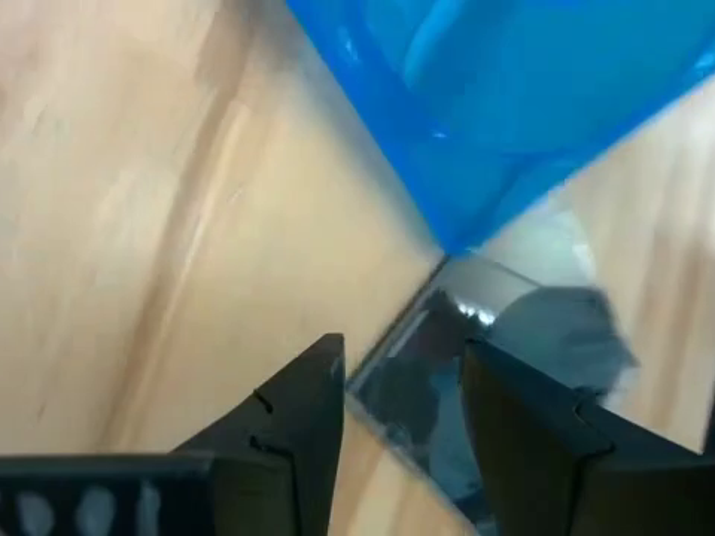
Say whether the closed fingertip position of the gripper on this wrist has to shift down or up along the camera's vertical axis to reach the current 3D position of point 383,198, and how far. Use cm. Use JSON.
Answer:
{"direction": "up", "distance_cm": 4.2}

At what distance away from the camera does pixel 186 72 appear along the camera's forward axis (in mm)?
117

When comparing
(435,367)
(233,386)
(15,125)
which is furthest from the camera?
(435,367)

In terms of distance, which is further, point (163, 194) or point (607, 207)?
point (607, 207)

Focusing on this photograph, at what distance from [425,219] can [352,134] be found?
0.128 feet

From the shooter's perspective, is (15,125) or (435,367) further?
(435,367)

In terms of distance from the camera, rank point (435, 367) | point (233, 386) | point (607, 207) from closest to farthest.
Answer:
point (233, 386) → point (435, 367) → point (607, 207)

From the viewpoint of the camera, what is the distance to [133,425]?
11.5 cm

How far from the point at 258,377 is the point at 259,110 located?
72mm

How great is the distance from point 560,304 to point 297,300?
0.434 feet

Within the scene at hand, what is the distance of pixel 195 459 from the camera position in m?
0.036

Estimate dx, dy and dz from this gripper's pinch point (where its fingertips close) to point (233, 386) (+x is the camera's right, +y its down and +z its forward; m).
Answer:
(-0.044, 0.011, 0.020)

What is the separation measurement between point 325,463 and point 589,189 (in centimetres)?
19.4

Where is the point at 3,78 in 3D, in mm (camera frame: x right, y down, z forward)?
(-71, -38, 96)

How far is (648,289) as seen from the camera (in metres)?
0.265

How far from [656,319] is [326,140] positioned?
0.234 metres

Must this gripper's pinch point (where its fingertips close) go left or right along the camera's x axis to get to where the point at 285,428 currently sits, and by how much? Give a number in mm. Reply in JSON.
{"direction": "left", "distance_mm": 21}

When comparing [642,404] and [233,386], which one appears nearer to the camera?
[233,386]

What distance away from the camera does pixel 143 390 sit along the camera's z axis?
11.6cm

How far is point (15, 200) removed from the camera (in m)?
0.099

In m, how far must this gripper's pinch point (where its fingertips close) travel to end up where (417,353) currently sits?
0.058

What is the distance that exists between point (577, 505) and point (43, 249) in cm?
10.9

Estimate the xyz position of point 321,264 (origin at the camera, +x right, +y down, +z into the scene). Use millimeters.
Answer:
(-11, -1, 142)

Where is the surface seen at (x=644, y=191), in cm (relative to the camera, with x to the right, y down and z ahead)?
(15.2, -4.1, 25.4)

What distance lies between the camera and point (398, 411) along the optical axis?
16.3 cm

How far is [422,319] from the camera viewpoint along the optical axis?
0.542ft

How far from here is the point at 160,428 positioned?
119mm
